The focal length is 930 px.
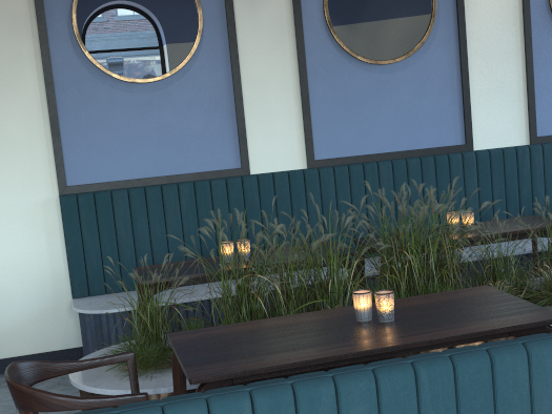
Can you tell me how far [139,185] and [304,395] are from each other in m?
4.24

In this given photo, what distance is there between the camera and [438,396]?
2442 millimetres

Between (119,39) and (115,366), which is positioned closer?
(115,366)

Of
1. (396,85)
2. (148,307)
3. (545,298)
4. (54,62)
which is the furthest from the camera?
(396,85)

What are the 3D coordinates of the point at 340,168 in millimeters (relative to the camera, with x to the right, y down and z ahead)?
(462, -275, 6689)

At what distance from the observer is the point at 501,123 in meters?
7.02

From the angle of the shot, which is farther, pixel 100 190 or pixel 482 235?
pixel 100 190

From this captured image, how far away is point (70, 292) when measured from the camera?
6429 mm

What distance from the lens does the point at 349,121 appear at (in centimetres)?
675

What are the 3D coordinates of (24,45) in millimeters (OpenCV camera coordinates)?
(-1625, -1046, 6218)

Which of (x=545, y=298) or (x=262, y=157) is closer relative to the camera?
(x=545, y=298)

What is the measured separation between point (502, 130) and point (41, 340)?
367 cm

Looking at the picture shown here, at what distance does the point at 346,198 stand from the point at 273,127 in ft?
2.38

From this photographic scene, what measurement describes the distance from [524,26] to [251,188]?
2.42 metres

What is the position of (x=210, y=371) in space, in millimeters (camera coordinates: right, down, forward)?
(-225, 572, 3251)

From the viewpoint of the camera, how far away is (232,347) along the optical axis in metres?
3.54

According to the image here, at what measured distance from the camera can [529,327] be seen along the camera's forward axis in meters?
3.45

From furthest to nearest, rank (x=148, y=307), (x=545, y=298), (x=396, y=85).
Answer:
(x=396, y=85), (x=545, y=298), (x=148, y=307)

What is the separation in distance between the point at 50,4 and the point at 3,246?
162 cm

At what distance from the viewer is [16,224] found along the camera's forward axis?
631 cm

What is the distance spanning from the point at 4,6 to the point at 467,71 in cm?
325

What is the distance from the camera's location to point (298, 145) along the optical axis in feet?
21.9

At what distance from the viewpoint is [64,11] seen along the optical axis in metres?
6.25
